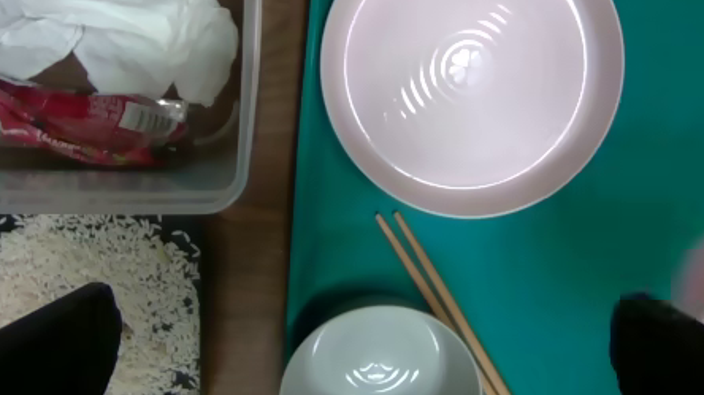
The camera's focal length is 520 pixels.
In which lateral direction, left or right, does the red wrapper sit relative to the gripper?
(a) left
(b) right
a
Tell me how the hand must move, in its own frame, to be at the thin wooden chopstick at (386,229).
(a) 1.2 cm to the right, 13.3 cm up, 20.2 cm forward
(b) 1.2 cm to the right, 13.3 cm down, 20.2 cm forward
b
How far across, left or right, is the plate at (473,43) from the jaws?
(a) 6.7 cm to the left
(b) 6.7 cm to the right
b
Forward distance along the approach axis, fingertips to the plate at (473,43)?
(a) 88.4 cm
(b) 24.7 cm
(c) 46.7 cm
b
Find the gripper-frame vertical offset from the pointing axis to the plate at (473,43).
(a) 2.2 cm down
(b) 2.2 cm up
a
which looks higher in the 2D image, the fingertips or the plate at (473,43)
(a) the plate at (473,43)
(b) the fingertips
a
